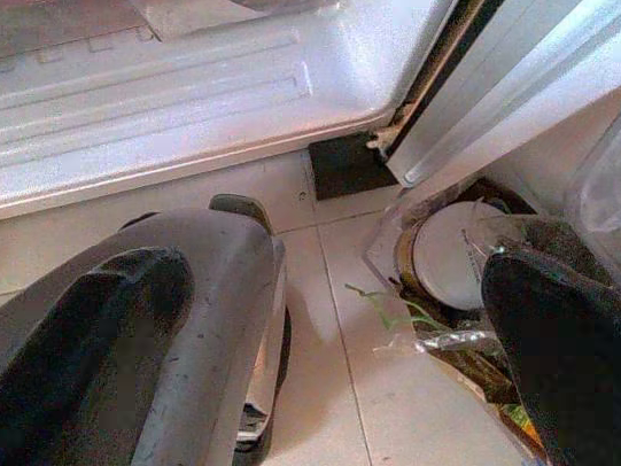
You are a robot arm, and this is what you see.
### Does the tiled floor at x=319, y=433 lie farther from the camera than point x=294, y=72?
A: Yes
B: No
A

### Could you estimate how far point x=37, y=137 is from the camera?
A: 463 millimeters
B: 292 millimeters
A

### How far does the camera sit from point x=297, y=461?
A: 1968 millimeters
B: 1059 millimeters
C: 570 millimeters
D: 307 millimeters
C

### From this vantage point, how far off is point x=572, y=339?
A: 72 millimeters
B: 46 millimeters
A

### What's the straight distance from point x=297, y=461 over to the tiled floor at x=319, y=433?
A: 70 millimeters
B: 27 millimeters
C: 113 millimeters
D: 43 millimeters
D

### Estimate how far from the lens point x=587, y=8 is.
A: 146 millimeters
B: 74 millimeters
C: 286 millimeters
A

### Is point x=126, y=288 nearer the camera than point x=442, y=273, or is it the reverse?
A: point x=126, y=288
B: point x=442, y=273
A

